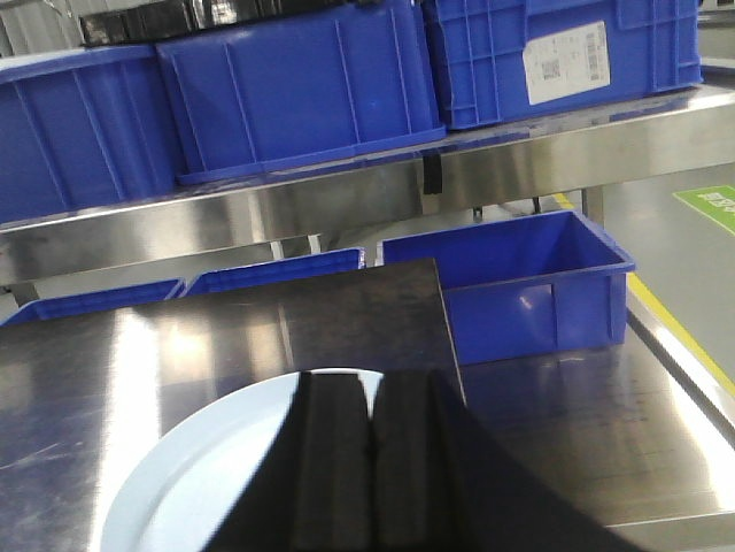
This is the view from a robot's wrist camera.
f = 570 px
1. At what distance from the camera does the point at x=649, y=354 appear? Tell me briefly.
The point at x=649, y=354 sits about 109.3cm away.
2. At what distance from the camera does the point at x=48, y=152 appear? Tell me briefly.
The point at x=48, y=152 sits about 66.5cm away.
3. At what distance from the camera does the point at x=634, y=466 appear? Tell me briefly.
The point at x=634, y=466 sits about 84.5cm away.
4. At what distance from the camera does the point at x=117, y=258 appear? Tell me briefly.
The point at x=117, y=258 sits about 62.8cm away.
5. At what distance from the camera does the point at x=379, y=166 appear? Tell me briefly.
The point at x=379, y=166 sits about 57.3cm away.
